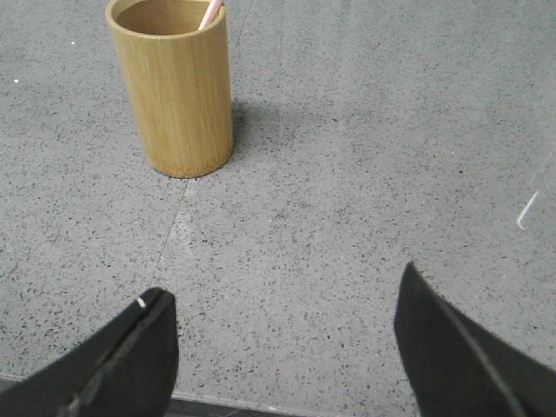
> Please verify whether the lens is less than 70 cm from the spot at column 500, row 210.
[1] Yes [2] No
1
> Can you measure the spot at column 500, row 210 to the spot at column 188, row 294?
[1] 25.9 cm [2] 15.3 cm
1
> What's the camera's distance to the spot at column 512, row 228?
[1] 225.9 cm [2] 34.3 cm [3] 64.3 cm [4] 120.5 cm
2
